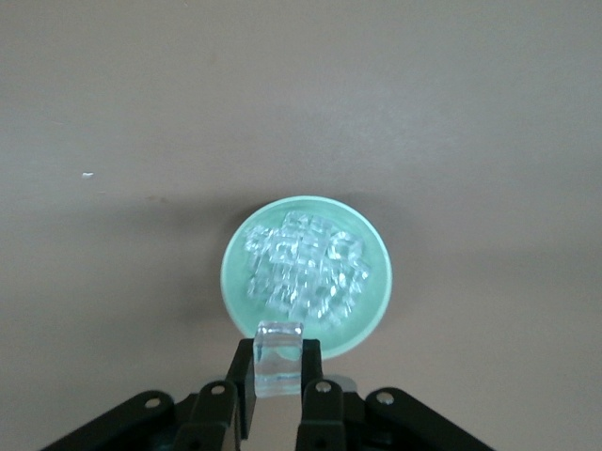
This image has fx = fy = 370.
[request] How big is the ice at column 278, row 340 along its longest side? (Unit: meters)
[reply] 0.031 m
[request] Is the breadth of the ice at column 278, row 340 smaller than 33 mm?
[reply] yep
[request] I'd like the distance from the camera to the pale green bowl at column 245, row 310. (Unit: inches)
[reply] 12.1 in
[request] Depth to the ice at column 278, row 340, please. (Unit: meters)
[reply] 0.149 m
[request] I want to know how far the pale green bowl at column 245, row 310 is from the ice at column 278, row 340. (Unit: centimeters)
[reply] 16.3 cm
